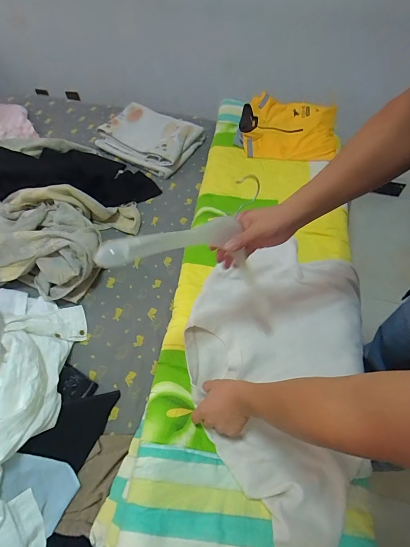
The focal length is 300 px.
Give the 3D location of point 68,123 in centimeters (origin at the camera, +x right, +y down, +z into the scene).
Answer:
(-68.6, -75.5, 150.6)

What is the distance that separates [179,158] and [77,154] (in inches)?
16.65

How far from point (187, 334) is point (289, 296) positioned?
0.285 meters

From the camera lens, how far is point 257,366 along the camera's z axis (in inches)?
26.55

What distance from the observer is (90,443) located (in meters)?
0.671

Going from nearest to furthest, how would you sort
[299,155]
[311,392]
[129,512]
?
[311,392], [129,512], [299,155]

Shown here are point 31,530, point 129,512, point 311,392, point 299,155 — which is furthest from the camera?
point 299,155

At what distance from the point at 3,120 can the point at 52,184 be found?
2.650 feet

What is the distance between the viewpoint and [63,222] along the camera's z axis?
893 millimetres

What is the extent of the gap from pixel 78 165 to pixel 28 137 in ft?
1.290

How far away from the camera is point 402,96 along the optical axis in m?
0.432

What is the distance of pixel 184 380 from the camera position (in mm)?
650

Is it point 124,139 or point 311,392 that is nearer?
point 311,392

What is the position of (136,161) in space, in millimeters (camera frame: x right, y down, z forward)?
(-285, -464, 1242)

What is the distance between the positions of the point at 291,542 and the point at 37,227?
0.952m

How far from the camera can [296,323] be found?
735 millimetres

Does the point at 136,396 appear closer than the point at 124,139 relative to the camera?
Yes

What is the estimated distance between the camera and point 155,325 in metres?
0.849

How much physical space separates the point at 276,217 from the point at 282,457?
44.8 centimetres

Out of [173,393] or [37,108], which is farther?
[37,108]

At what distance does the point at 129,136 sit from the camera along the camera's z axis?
4.082 ft

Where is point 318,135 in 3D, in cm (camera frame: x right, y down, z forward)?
(44.6, -54.1, 117.4)

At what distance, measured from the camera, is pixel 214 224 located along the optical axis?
485 millimetres
